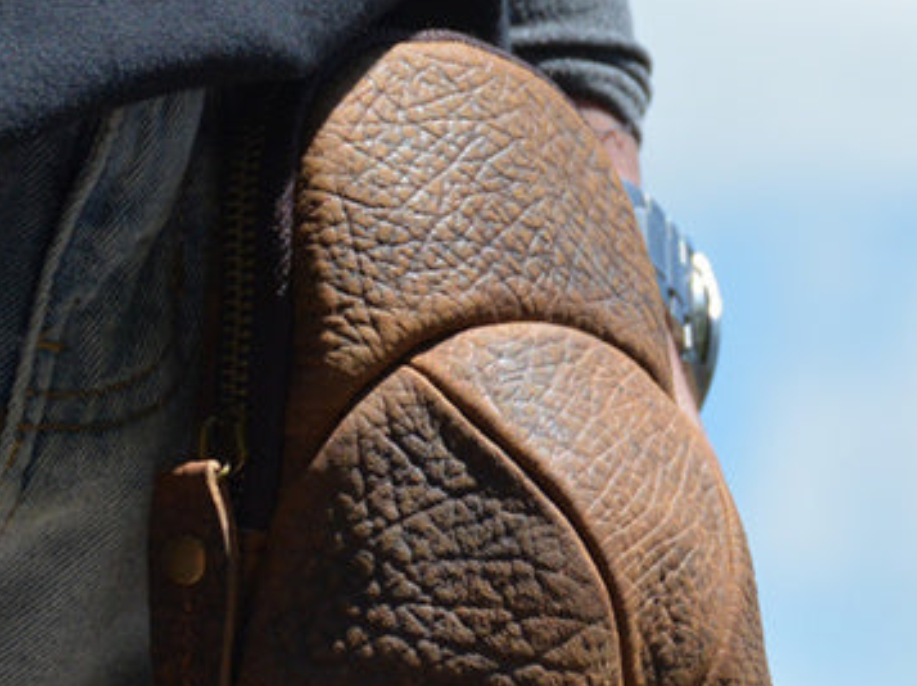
The distance between the camera and the zipper pull near 191,633 comes out to 69.7 cm.
Measured from the camera, the silver wristwatch near 684,291 is 79.8 cm away.
Point 576,417 and the silver wristwatch near 684,291 sit about 10.0 cm from each other.
The depth at the leather waist bag near 453,615 is 68.6 cm.
